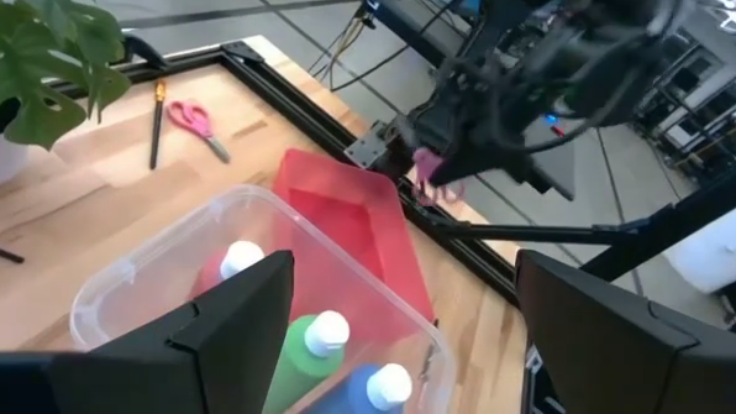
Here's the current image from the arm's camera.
### Checking: how far is the green bottle seen at column 319, row 333 from my camera right now in metres?
0.285

### Fingertips to the blue bottle seen at column 373, row 393: how far in metres?
0.217

### Left or right: where is the green bottle seen at column 319, row 333 relative to the jaws?
left

